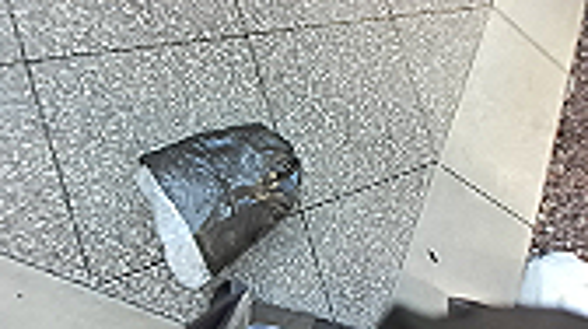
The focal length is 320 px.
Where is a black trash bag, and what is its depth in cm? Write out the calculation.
Position in the image: (225, 173)
Edges: (200, 136), (253, 242)
Apparent span = sqrt((253 - 200)**2 + (242 - 136)**2) = 119 px
Actual span ~ 28.2 cm
Distance = focal length * actual span / apparent span = 320 * 28.2 / 119 = 75.8 cm
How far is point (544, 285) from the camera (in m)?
1.284
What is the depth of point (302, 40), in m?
1.052
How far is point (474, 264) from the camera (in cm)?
118.4
